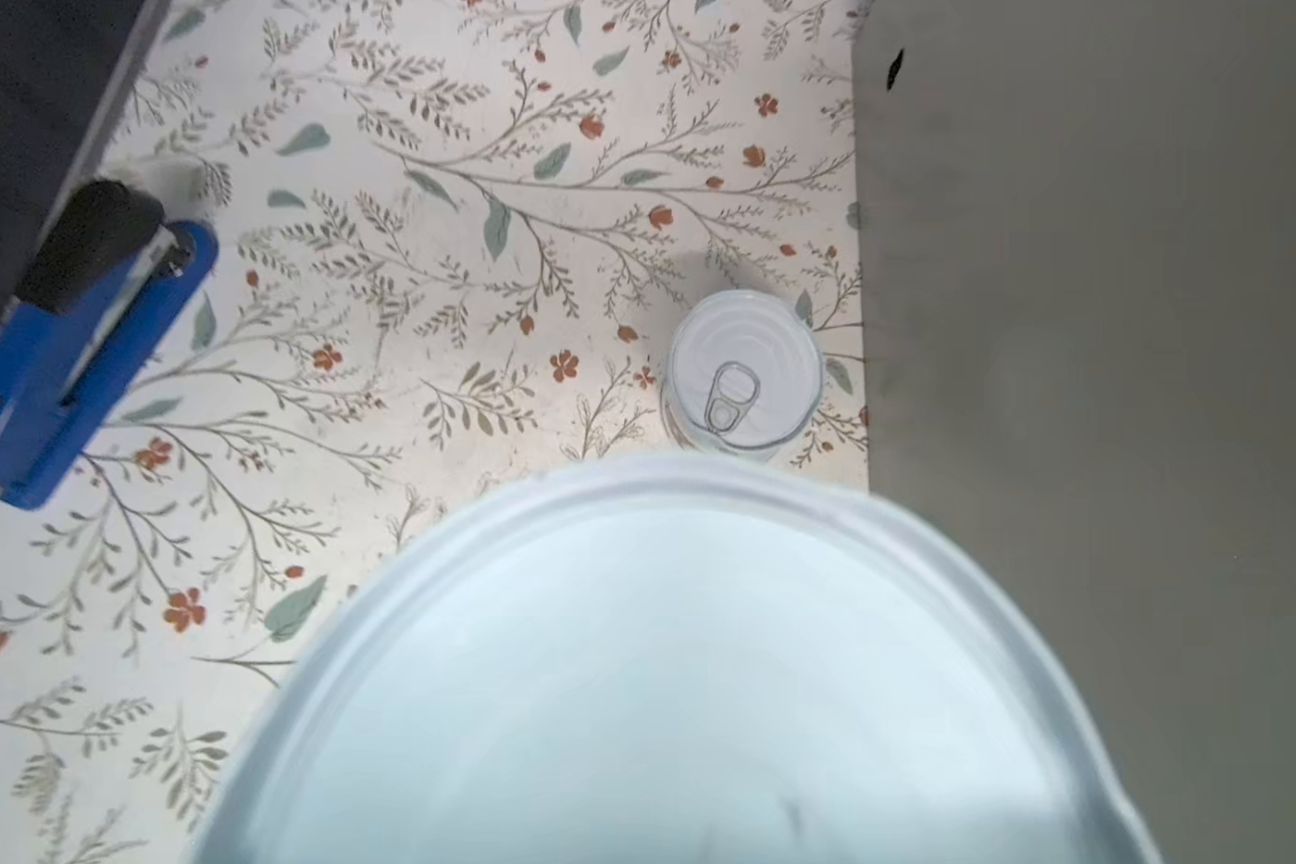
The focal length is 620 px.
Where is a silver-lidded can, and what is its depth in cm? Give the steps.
Location: (743, 385)
Edge pixels: (669, 357), (823, 391)
Apparent span = sqrt((823 - 669)^2 + (391 - 357)^2) = 158 px
True span ≈ 7.4 cm
Depth = focal length * true span / apparent span = 620 * 7.4 / 158 = 29.0 cm
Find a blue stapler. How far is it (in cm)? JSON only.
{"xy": [119, 266], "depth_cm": 30.4}
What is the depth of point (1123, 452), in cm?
16.9
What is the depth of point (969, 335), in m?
0.251
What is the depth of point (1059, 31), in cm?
20.8
